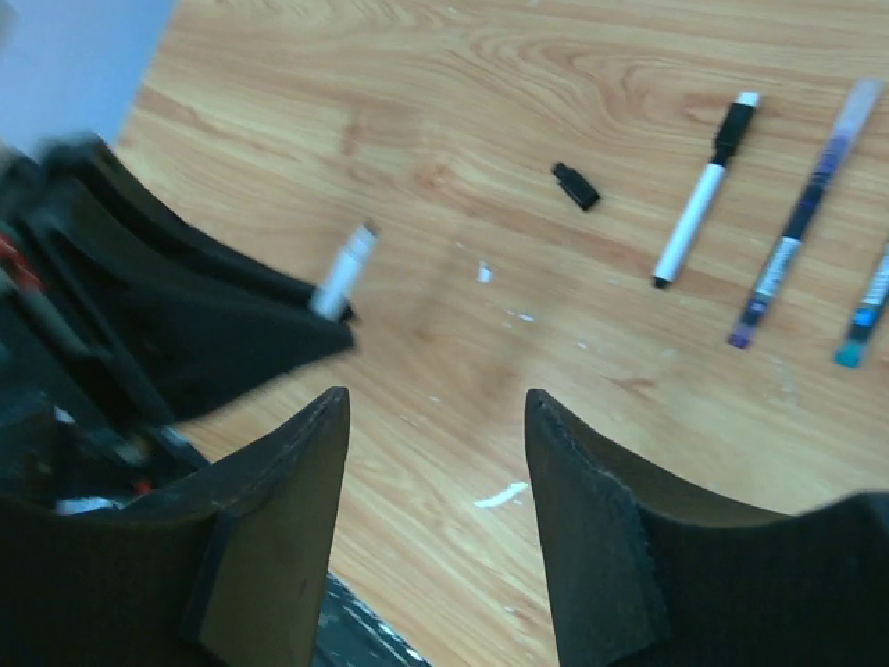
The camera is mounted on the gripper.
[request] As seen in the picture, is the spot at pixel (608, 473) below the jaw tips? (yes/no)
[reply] yes
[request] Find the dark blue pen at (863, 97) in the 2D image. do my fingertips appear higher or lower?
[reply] lower
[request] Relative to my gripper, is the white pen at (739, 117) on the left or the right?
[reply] right
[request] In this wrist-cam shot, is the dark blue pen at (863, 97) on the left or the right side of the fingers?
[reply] right
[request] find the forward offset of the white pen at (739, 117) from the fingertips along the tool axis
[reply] about 18.4 cm
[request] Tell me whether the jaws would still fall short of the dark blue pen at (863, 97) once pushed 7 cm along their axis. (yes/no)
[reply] yes
